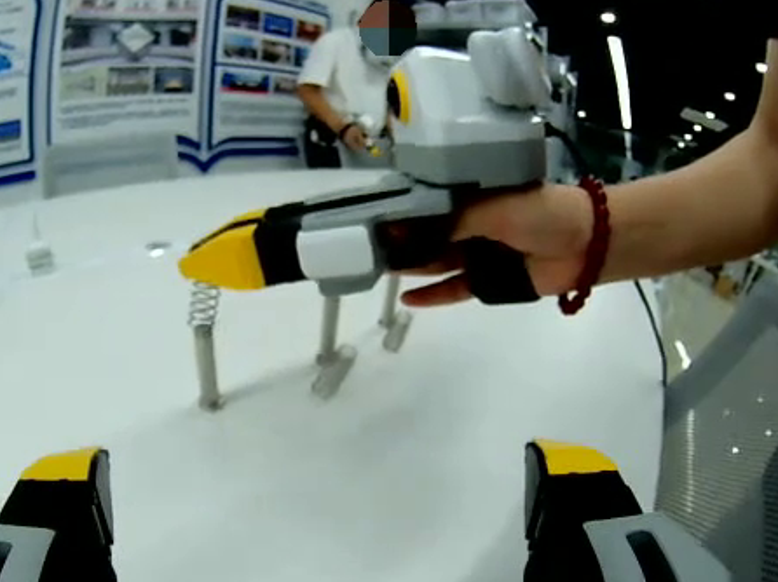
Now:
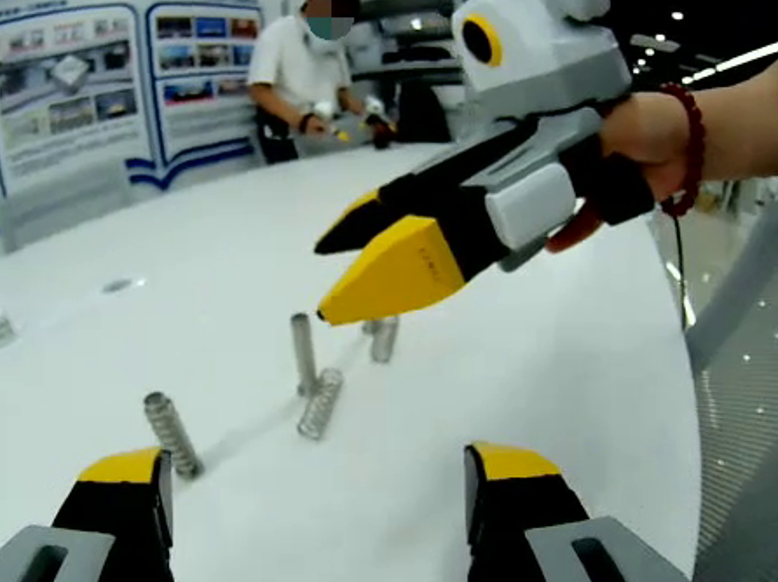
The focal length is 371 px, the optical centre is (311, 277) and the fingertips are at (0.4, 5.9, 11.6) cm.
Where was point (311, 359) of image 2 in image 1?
[333, 335]
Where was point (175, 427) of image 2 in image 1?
[210, 357]
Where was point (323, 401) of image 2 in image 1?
[338, 369]
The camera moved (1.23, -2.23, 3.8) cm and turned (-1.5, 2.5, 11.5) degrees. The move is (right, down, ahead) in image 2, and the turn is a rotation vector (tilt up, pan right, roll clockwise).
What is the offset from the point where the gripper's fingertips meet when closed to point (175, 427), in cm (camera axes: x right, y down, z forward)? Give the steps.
Same point in image 1: (210, 357)
Lens distortion: too large to triangulate
Depth by eye ≈ 16.6 cm
Right of the camera ≈ -6.8 cm
Down from the camera ≈ 7.5 cm
From the fingertips = (right, down, depth) - fingertips = (-6.8, 7.5, 16.6) - (0.4, 5.9, 11.6) = (-7.2, 1.6, 5.0) cm
Between the fingers? no
